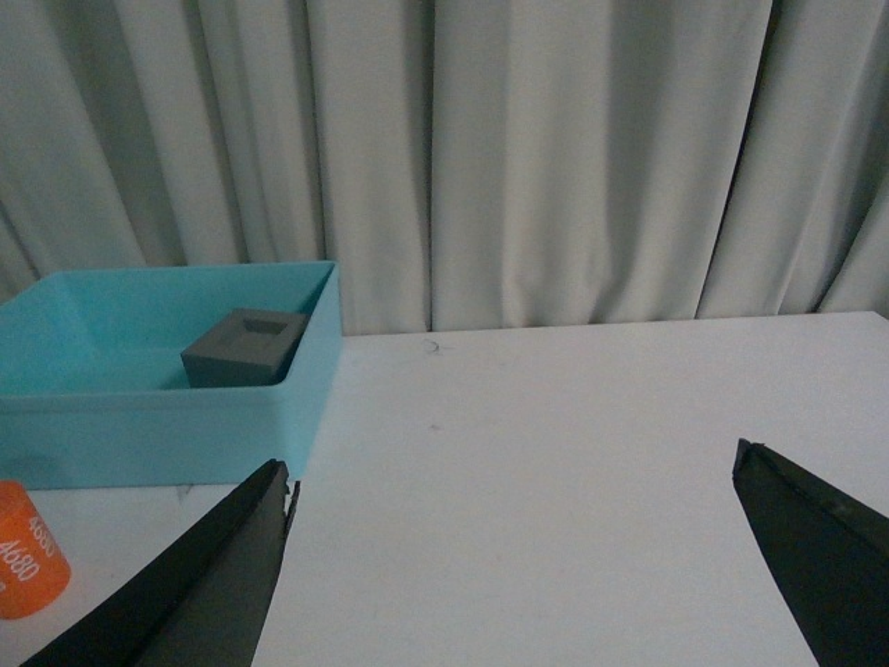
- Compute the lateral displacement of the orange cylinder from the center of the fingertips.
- 27.1 centimetres to the left or so.
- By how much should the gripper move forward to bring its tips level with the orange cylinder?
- 15.3 centimetres from the fingertips.
